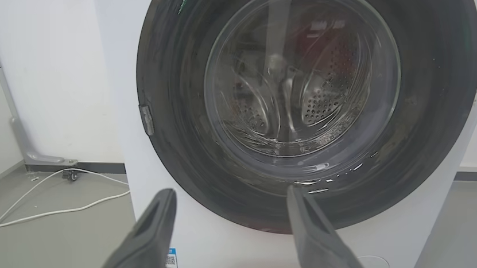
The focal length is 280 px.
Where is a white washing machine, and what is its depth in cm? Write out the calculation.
Pixel: (296, 81)
Edges: (120, 133), (470, 133)
Apparent size = 470 − 120 = 350 px
Real size ≈ 59.4 cm
Distance = focal length × real size ÷ apparent size = 280 × 59.4 ÷ 350 = 47.5 cm
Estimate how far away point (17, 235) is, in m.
0.866
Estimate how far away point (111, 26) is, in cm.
40.3
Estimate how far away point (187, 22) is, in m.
0.381
